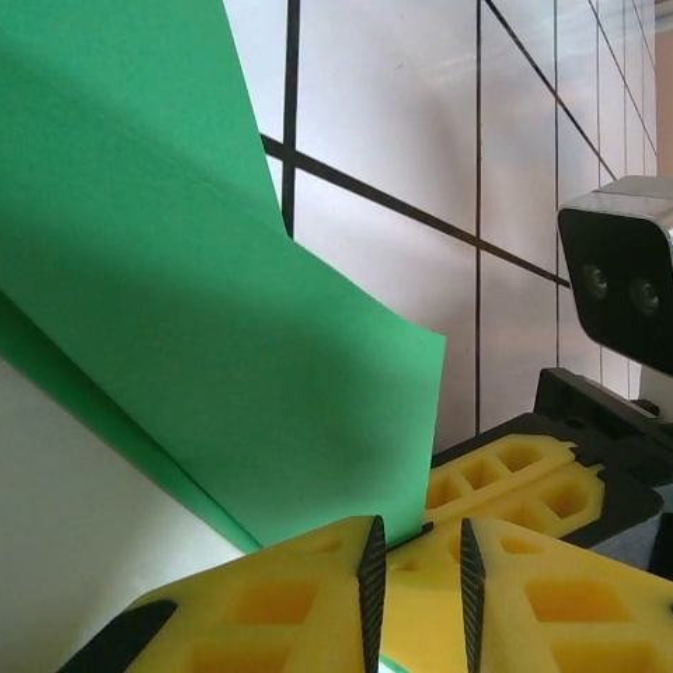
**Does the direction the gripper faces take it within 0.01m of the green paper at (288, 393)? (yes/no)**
no

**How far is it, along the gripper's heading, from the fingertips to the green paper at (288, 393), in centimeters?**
2cm

